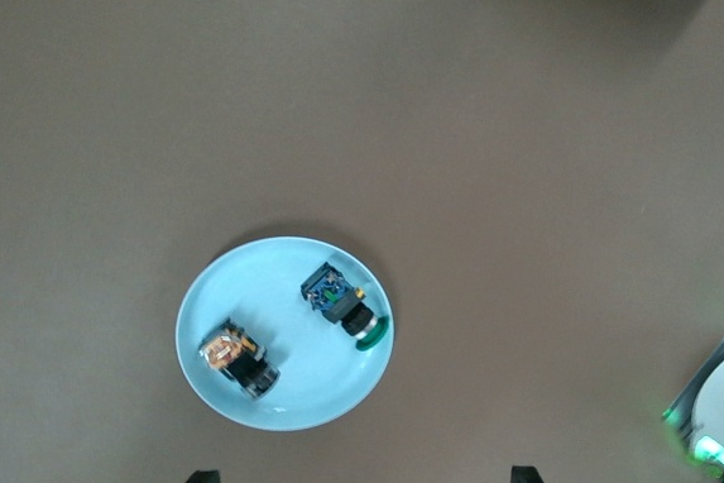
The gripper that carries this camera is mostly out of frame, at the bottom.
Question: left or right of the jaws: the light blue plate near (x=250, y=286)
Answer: left

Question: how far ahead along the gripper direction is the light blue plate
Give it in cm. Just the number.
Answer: 26.0

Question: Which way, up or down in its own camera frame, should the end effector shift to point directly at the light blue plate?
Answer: up

